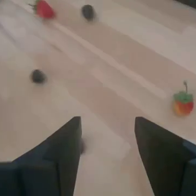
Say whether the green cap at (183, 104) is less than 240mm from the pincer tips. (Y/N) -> Y
